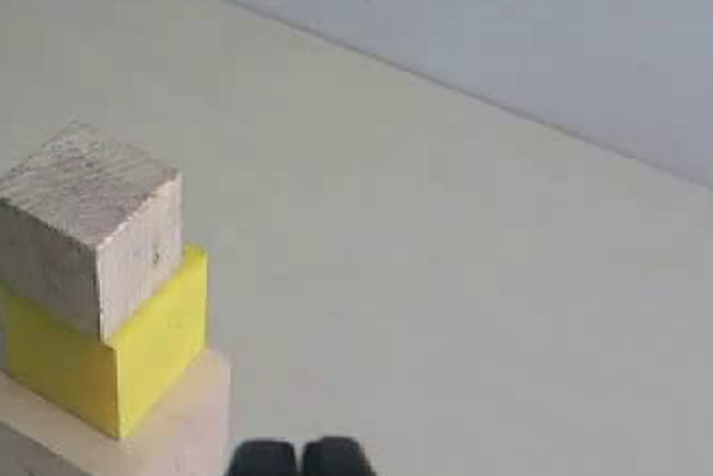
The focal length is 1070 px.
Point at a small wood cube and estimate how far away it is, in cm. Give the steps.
Location: (88, 209)
Edges: (9, 174), (168, 277)
Size in pixels = sqrt((168 - 9)^2 + (277 - 174)^2) = 189 px
True size: about 7.1 cm
Depth = focal length * true size / size in pixels = 1070 * 7.1 / 189 = 40.2 cm
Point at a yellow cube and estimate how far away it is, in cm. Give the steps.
Location: (111, 381)
Edges: (7, 370), (206, 332)
Size in pixels = sqrt((206 - 7)^2 + (370 - 332)^2) = 203 px
True size: about 8.3 cm
Depth = focal length * true size / size in pixels = 1070 * 8.3 / 203 = 43.7 cm
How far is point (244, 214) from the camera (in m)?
0.66
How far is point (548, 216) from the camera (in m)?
0.67
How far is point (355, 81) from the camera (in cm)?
76.4
